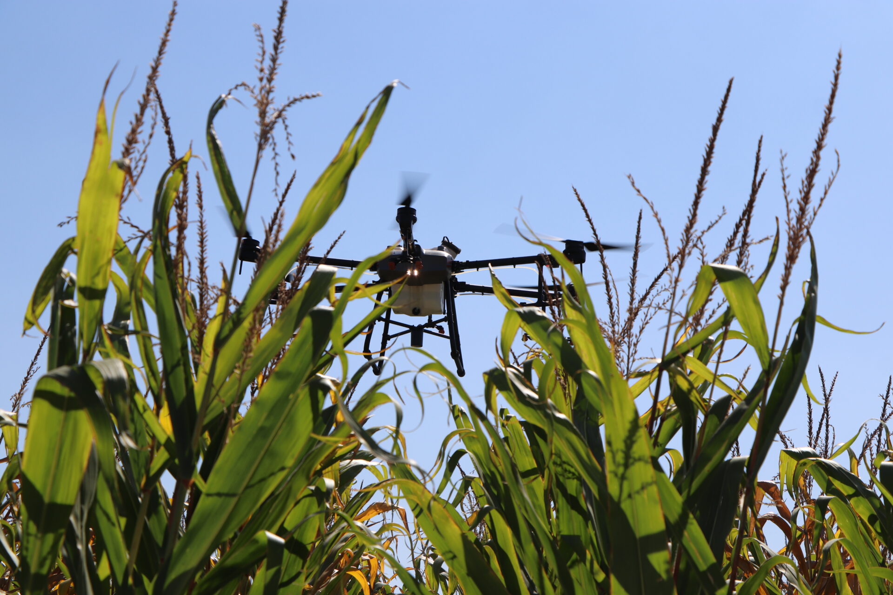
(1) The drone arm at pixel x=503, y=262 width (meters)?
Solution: That'd be about 0.041 m.
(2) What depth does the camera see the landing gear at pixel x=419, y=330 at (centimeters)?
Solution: Somewhere near 488.3 cm.
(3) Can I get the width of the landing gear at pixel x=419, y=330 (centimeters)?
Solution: About 56.5 cm.
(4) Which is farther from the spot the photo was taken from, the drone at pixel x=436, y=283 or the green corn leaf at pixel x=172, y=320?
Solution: The drone, by depth.
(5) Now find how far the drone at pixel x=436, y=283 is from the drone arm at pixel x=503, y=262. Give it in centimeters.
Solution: Just about 36.0 cm.
